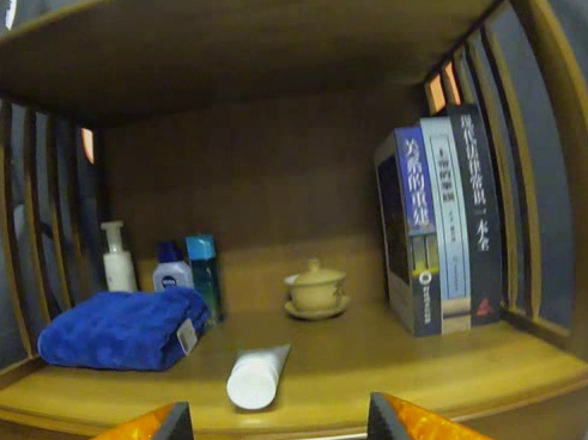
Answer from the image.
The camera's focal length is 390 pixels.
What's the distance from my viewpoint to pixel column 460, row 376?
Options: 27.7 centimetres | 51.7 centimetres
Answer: 27.7 centimetres
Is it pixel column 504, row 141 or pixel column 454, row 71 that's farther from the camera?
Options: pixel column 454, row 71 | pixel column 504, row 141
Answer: pixel column 454, row 71
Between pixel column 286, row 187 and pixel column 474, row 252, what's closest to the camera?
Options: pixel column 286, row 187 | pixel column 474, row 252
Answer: pixel column 474, row 252
